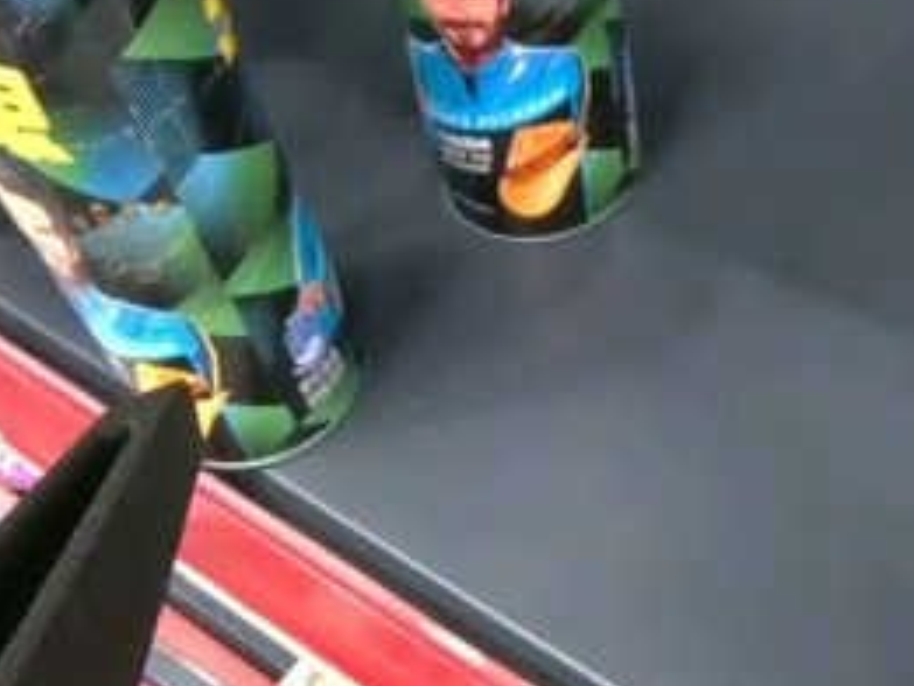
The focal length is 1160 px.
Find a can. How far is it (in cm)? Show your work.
Location: (523, 75)
Edge pixels: (411, 43), (622, 8)
Apparent size = sqrt((622 - 411)^2 + (43 - 8)^2) = 214 px
Actual size ≈ 6.0 cm
Distance from the camera = focal length * actual size / apparent size = 1160 * 6.0 / 214 = 32.5 cm
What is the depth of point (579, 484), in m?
0.318
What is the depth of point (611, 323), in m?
0.347
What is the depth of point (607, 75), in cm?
33.6
